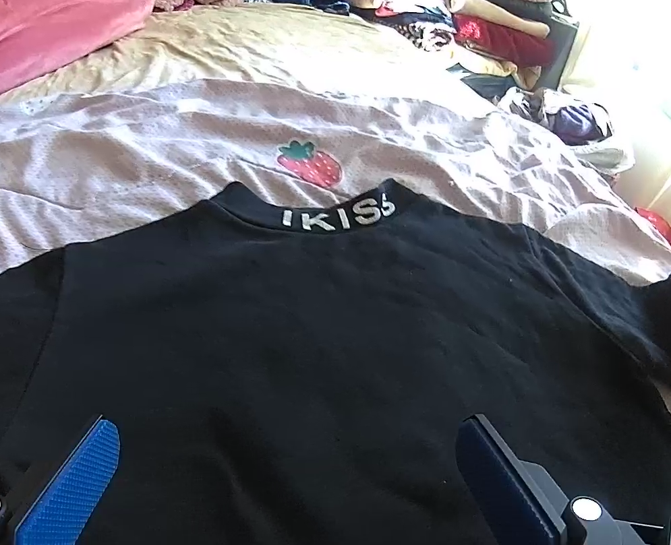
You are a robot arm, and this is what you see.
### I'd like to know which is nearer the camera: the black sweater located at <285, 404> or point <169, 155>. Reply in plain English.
The black sweater located at <285, 404>, by the look of it.

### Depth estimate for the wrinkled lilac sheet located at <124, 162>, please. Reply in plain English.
The wrinkled lilac sheet located at <124, 162> sits about 295 mm away.

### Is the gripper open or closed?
The gripper is open, with its two fingers far apart.

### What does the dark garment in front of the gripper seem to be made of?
It seems to be made of soft fabric.

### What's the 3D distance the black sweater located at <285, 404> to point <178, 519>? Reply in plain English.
That's roughly 74 mm.

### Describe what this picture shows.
A black top with pale letters on its collar is spread out on a bed with rumpled covers, with piles of folded cloth behind it and two gripper fingers at the bottom of the view.

